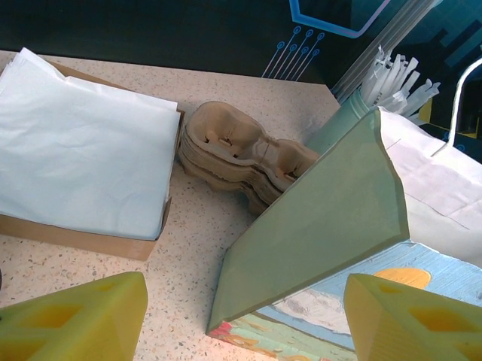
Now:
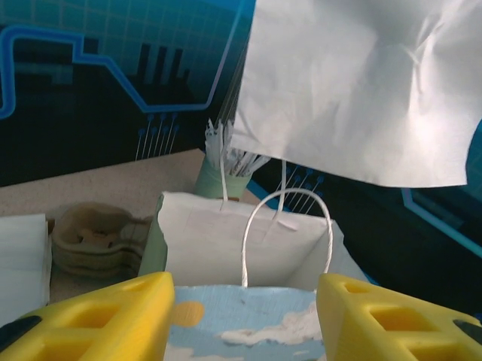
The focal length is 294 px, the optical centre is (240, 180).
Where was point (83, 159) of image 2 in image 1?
[215, 59]
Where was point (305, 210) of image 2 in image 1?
hidden
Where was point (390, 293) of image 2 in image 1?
on the gripper
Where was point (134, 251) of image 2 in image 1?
[264, 172]
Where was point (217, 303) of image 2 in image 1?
[449, 284]
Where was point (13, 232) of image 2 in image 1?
[146, 111]
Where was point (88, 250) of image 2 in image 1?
[220, 154]
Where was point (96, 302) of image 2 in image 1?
on the gripper
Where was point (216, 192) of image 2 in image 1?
hidden
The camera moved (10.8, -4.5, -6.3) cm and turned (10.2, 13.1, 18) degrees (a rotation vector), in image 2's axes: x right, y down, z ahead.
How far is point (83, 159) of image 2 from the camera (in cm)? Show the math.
Match in image 1: (215, 59)
Lens distortion: small
Corrected for the turn = (215, 59) rotated by (-10.2, -13.1, -18) degrees = (120, 135)
Disparity in x = 120 - 83 = 37 px
Pixels from centre = 120 - 240 = -120 px
Depth = (focal length * move right - pixels from centre * move ahead) / disparity = (294 * 10.8 - (-120) * (-6.3)) / 37 = (3175.2 - 756) / 37 = 2419.2 / 37 = 65.4 cm
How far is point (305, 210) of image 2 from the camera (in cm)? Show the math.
Match in image 1: hidden, so can't triangulate
Depth ≈ 82.6 cm
